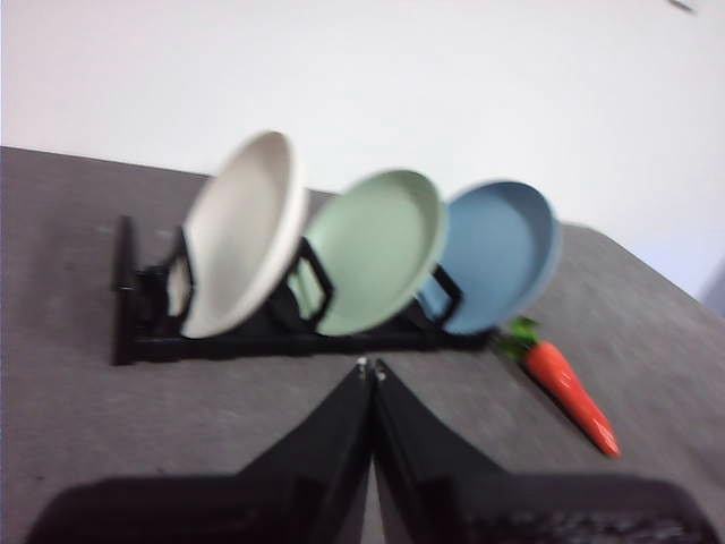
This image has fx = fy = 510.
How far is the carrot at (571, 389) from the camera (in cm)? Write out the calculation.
True size ~ 15.4 cm
Endpoints: (511, 328), (612, 430)
Size in pixels = sqrt((612 - 511)**2 + (430 - 328)**2) = 144 px
Distance from the camera = focal length * true size / size in pixels = 510 * 15.4 / 144 = 54.5 cm
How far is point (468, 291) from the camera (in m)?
0.595
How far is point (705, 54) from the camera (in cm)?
105.0
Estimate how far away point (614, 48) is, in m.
0.961
